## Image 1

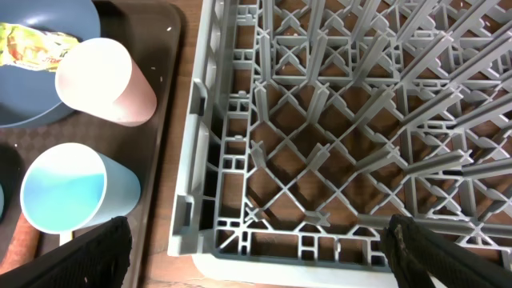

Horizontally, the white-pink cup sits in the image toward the left.
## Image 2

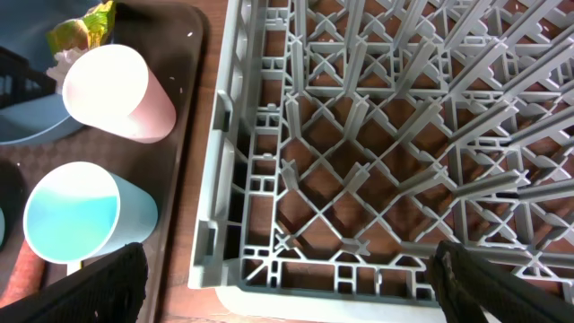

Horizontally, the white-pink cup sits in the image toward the left.
